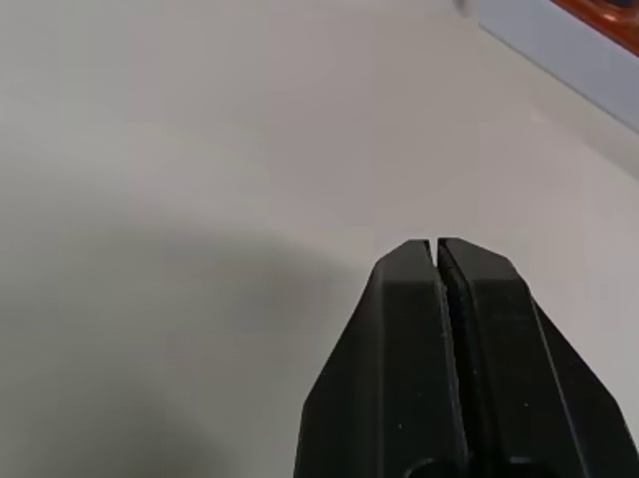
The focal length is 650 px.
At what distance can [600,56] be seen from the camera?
19.1cm

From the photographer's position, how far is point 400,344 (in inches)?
2.68

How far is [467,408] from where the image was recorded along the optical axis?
0.065 meters

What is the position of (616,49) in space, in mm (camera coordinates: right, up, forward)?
(90, 58, 187)

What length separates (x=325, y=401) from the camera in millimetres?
66

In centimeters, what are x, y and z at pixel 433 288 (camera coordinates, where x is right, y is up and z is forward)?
(1.4, -0.6, 7.7)

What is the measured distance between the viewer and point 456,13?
21.3cm

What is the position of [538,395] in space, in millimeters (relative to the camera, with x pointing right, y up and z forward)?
(21, -15, 62)

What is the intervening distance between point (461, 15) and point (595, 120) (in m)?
0.057

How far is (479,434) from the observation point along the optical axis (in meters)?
0.061

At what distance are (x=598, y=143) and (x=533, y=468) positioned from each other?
0.522 feet

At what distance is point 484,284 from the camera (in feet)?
0.252

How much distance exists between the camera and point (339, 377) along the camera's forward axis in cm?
6.9

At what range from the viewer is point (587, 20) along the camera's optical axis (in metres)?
0.189
